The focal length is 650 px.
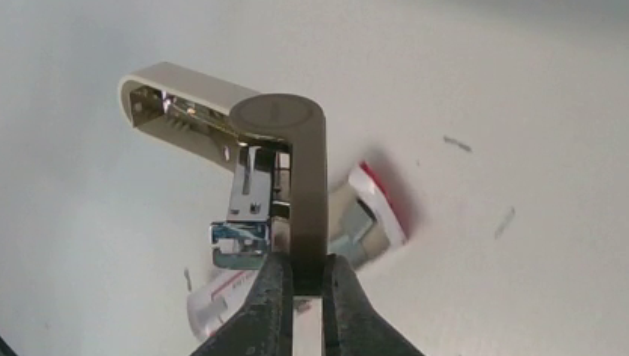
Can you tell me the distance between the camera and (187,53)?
0.353 meters

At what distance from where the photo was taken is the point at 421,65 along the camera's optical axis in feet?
0.840

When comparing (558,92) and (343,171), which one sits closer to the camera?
(558,92)

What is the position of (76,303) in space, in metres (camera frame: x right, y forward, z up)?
(-0.167, 0.452, -0.088)

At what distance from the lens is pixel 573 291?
0.725 ft

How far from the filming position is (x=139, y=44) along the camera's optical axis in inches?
15.05

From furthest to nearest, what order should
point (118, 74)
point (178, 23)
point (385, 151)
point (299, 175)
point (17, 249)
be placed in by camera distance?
point (17, 249)
point (118, 74)
point (178, 23)
point (385, 151)
point (299, 175)

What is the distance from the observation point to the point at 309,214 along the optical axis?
0.461 feet

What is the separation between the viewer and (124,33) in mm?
391

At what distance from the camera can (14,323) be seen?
522mm

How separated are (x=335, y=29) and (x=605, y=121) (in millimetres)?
122

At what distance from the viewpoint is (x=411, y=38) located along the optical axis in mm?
259

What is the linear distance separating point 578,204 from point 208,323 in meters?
0.192

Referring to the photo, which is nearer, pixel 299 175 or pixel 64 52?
pixel 299 175

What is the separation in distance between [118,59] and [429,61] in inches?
8.67

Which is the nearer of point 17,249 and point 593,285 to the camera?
point 593,285

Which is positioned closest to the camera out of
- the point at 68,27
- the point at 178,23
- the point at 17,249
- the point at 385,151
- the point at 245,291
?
the point at 385,151

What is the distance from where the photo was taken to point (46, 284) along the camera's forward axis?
0.480 metres

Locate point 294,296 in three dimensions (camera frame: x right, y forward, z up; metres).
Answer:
(-0.003, 0.113, -0.021)

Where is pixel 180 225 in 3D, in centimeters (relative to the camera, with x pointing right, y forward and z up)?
(-7.6, 36.7, -2.7)

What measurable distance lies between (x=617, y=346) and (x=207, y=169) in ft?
0.709

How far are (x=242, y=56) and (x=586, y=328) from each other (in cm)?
20.0

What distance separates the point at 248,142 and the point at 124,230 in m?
0.259
